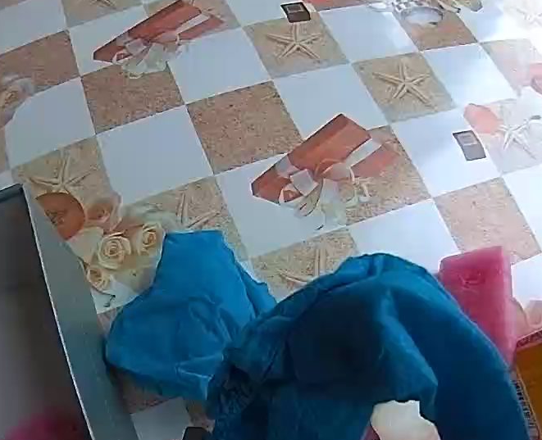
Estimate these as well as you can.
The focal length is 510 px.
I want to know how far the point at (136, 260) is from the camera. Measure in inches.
~11.9 in
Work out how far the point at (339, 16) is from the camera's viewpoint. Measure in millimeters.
~406 mm
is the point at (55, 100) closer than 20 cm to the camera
no
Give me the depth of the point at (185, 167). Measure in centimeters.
~33.3 cm
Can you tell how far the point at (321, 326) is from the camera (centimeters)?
~9.1 cm
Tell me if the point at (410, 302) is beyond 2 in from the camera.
yes
